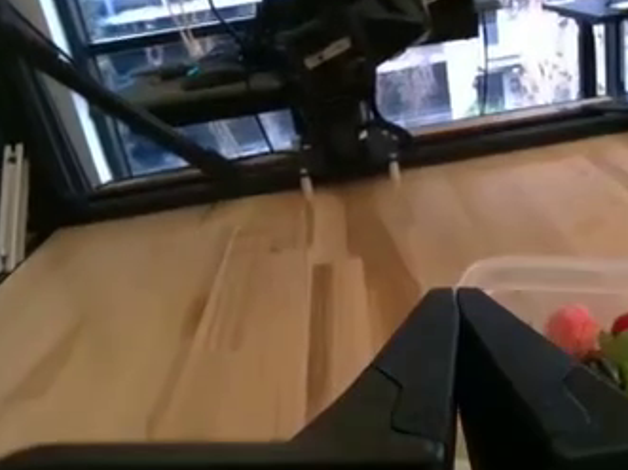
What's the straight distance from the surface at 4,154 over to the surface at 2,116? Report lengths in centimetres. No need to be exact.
5 cm
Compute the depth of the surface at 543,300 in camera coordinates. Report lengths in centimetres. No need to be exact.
39 cm
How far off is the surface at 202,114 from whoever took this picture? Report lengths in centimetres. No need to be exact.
113 cm
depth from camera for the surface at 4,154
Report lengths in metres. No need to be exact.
0.80 m
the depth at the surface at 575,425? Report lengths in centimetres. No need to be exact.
6 cm
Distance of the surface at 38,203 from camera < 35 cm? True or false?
false
